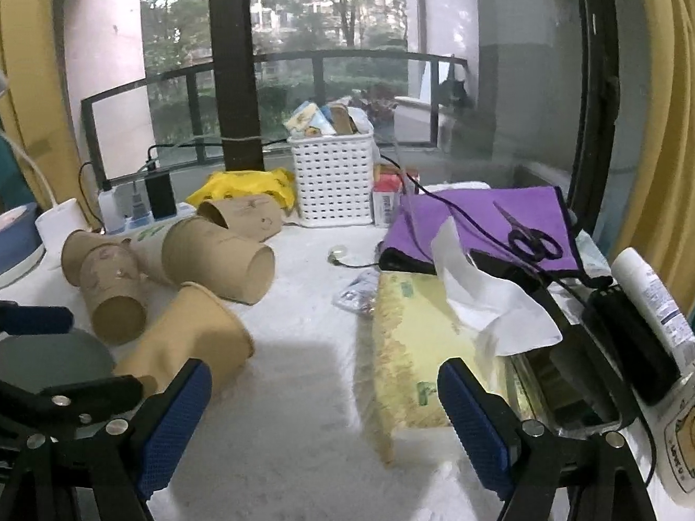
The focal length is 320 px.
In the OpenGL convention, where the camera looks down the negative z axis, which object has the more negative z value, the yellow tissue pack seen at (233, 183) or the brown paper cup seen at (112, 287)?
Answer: the yellow tissue pack
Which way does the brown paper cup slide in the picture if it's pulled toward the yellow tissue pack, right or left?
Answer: right
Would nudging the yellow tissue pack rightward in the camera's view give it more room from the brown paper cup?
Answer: yes
